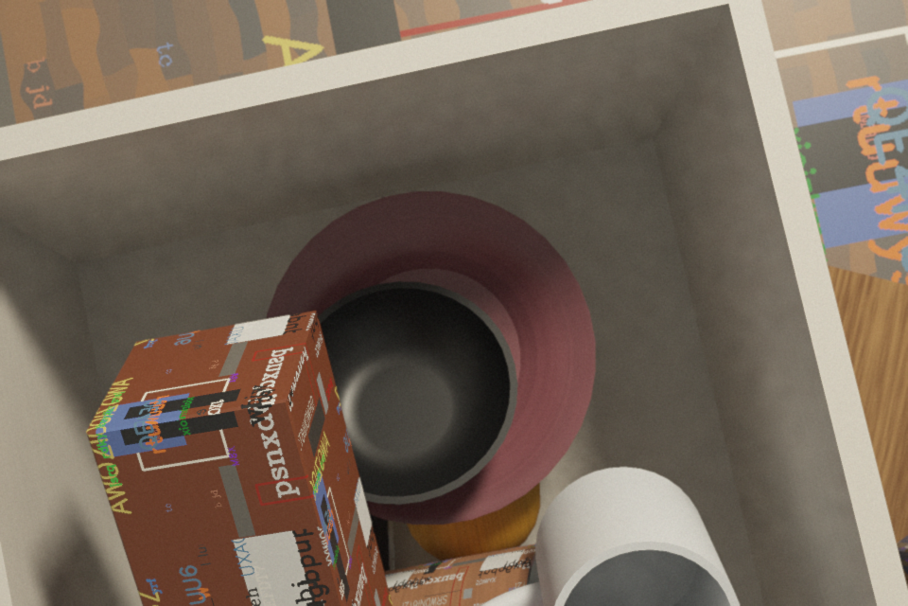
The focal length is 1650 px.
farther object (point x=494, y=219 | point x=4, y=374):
point x=494, y=219
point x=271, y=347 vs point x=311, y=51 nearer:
point x=271, y=347
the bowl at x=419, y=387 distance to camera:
0.695 m
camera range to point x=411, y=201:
0.700 m
